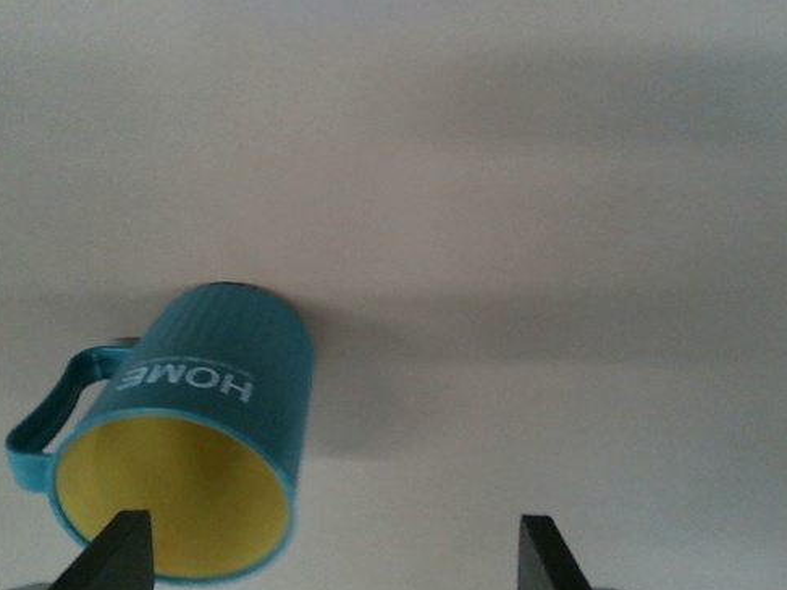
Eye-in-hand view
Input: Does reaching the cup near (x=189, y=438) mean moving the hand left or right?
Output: Left, no doubt.
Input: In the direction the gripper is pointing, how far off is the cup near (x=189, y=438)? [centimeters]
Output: 11.9 centimeters along the approach axis.
